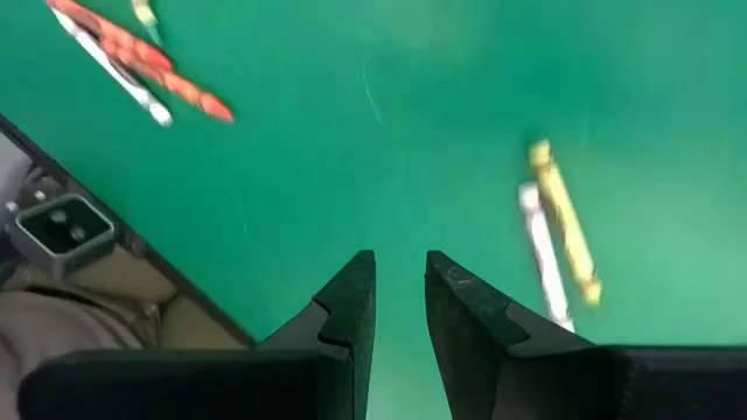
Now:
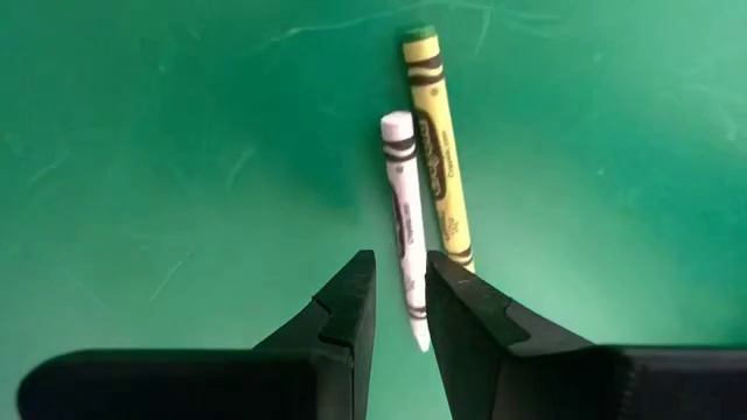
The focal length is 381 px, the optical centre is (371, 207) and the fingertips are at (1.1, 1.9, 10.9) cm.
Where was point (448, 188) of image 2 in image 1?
[567, 235]
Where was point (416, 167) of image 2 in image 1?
[544, 223]
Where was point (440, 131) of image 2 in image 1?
[558, 206]
